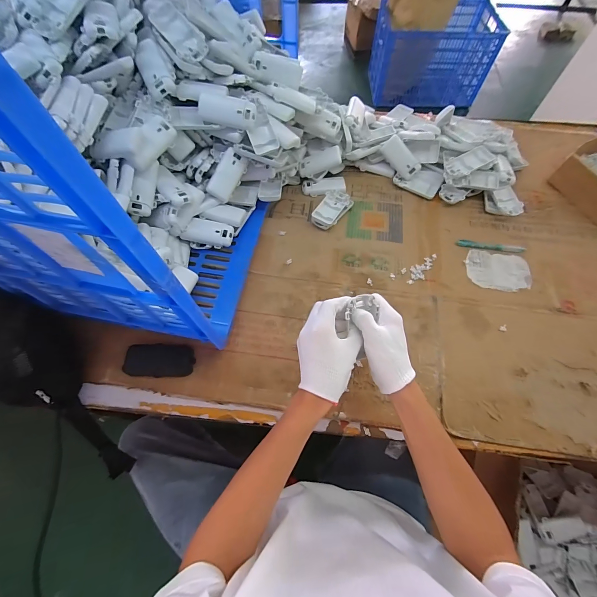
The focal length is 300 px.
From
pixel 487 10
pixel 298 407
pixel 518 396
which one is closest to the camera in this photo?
pixel 298 407

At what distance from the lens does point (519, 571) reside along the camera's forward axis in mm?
313

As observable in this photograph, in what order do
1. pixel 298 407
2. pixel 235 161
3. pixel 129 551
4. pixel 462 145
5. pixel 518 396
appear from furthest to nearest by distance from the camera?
1. pixel 129 551
2. pixel 462 145
3. pixel 235 161
4. pixel 518 396
5. pixel 298 407

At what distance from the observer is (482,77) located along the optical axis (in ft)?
5.133

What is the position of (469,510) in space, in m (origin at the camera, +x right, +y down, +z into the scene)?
(0.200, 0.249, 0.351)

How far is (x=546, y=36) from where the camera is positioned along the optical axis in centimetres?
185.4

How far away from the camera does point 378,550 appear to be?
13.84 inches

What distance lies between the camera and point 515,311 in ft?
1.734

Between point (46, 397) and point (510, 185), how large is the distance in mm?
907

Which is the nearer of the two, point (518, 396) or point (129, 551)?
point (518, 396)

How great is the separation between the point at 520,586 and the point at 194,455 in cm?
55.7

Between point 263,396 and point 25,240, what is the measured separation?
358 mm

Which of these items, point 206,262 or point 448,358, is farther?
point 206,262

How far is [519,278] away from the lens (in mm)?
556

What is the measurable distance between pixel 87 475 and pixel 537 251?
1.443 meters

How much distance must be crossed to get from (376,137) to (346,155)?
0.076 meters

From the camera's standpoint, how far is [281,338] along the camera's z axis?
0.530 m

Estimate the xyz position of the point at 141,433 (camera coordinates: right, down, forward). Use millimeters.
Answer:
(-331, 284, 632)

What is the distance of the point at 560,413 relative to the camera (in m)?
0.463

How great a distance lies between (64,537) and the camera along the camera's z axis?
92.0 centimetres

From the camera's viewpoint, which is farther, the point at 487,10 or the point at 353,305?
the point at 487,10

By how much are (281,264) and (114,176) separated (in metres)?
0.302

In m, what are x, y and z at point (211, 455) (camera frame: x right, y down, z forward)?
(-0.191, 0.345, 0.658)
